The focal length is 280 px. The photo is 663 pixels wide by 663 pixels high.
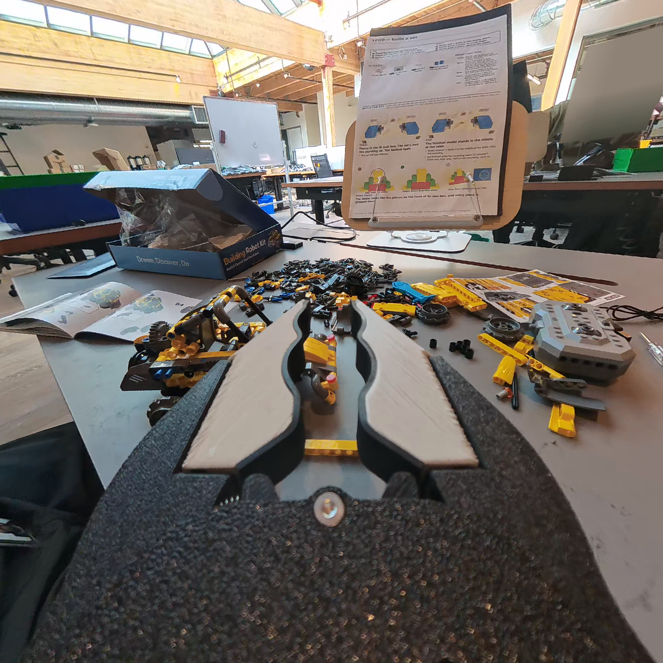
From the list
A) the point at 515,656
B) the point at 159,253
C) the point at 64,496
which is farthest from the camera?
the point at 159,253

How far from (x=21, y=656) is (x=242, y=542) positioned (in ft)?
1.00

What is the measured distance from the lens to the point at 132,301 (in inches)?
17.20

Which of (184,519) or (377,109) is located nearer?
(184,519)

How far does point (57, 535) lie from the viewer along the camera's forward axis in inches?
10.45

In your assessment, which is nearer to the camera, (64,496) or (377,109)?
(64,496)

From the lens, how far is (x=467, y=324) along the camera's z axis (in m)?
0.34

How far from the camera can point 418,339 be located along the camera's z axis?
0.32 metres

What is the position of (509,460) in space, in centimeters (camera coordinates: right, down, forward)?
(4.1, 3.0, 6.4)

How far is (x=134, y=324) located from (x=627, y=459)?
0.52 meters

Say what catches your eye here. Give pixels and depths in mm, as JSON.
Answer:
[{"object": "stand", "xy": [518, 166], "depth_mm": 517}, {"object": "yellow beam", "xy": [330, 447], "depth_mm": 198}, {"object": "small yellow sub-assembly", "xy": [319, 355], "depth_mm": 239}, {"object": "open booklet", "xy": [97, 312], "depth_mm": 417}, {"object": "grey hub block", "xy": [577, 340], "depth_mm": 243}, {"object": "open blue box", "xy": [193, 229], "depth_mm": 592}]

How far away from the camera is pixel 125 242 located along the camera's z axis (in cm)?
61.7

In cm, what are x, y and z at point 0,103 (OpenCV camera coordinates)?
(-568.1, -390.9, 477.4)

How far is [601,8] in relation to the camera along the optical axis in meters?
4.18

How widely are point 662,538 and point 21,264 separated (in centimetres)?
507.1

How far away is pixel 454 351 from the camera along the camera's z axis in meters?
0.30

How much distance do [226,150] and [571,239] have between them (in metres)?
3.17

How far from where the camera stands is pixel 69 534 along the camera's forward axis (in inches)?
10.62
